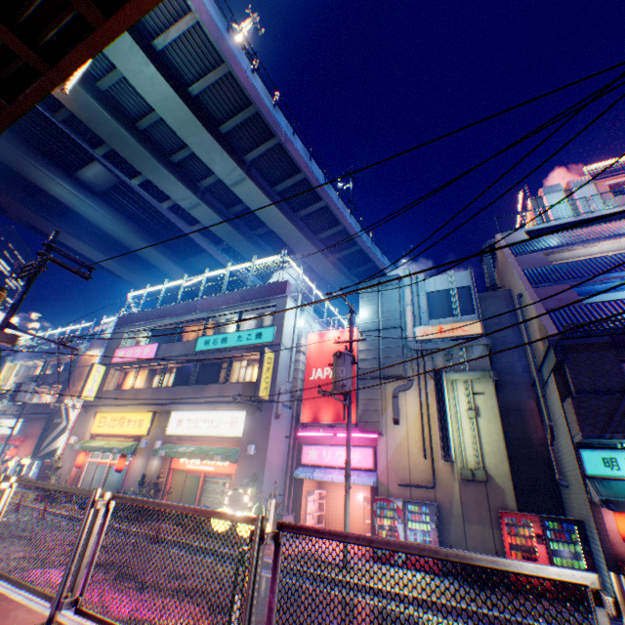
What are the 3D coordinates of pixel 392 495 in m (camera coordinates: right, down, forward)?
(3.30, 7.58, 12.94)

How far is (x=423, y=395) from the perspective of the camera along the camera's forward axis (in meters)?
14.1

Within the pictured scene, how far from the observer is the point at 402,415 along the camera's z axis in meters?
14.1

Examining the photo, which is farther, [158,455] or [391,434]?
[158,455]

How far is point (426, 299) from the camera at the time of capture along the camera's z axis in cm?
1620

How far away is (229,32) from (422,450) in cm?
2610

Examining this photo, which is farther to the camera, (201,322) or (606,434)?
(201,322)

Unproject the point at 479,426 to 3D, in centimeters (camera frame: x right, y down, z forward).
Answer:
(678, 460, 1265)

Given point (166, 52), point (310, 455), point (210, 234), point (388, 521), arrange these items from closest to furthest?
point (388, 521) < point (310, 455) < point (166, 52) < point (210, 234)

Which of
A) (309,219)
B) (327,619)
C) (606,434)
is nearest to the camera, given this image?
(327,619)

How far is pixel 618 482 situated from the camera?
891 cm

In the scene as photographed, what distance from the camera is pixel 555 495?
1262cm

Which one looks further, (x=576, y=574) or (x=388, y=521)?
(x=388, y=521)

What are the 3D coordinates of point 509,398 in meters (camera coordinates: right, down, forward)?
(9.31, 4.09, 14.78)

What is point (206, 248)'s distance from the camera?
38.0 m

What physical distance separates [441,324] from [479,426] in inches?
182

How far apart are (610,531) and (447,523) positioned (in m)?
4.73

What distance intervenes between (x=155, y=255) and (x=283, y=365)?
28380 mm

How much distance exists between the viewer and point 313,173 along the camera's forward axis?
27109 millimetres

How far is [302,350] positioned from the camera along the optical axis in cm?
1775

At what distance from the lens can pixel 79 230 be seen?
35594mm

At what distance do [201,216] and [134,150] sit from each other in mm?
7125

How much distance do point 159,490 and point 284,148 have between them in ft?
77.9
